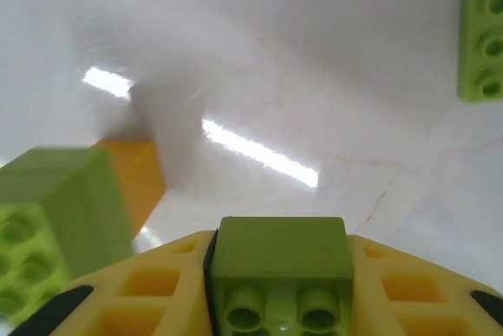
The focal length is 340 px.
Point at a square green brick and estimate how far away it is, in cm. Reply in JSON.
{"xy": [282, 262], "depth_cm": 7.5}
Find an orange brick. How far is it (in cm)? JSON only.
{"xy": [133, 180], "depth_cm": 15.6}
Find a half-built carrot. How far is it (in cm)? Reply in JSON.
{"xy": [52, 219], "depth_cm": 10.5}
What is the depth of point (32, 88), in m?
0.169
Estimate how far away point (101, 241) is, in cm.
12.8
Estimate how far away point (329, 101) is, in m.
0.157
